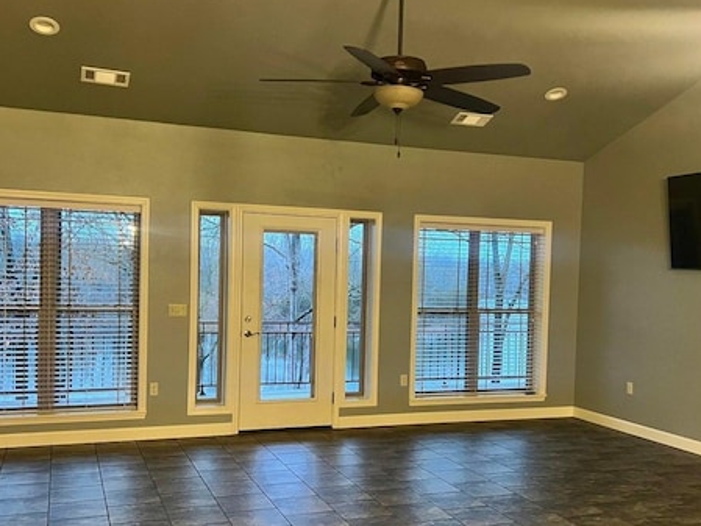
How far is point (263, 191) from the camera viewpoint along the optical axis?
6034 millimetres

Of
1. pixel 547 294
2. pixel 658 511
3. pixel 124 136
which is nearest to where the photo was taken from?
pixel 658 511

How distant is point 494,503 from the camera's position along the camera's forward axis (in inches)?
166

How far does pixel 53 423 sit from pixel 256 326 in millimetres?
1841

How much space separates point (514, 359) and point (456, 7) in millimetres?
3868

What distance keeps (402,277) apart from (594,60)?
2.50 m

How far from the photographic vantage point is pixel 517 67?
364 centimetres

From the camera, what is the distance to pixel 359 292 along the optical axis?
21.4 feet

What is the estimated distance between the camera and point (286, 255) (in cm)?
618

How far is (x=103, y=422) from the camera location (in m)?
5.54

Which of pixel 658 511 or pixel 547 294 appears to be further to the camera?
pixel 547 294

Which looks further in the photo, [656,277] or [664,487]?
[656,277]

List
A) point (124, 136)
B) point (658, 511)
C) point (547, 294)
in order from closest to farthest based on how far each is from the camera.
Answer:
point (658, 511) → point (124, 136) → point (547, 294)

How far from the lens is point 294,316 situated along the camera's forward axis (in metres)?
6.21

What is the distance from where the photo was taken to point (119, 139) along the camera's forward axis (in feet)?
18.5

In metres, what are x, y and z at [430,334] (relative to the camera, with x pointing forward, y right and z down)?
(6.70, 0.79, 0.72)

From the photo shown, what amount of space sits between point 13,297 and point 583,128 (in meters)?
5.19

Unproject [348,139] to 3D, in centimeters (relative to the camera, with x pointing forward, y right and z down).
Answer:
(627, -1, -112)

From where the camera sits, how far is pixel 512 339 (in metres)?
7.05

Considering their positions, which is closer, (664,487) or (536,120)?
(664,487)

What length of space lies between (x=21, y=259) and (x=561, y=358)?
5226mm

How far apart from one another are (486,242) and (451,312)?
0.82m

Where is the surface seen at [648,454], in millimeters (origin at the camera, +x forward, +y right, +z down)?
(5540, 2476, 1595)
